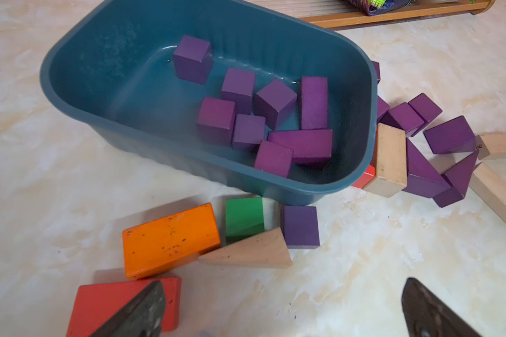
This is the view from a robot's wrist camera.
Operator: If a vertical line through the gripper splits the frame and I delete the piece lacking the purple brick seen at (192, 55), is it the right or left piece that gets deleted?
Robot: right
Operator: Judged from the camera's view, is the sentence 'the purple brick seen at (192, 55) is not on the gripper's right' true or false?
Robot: true
